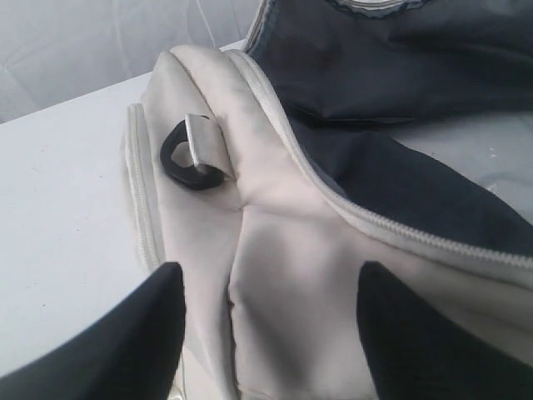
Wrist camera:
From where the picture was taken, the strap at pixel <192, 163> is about 20 cm away.
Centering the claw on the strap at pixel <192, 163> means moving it 4 cm left and 1 cm up.
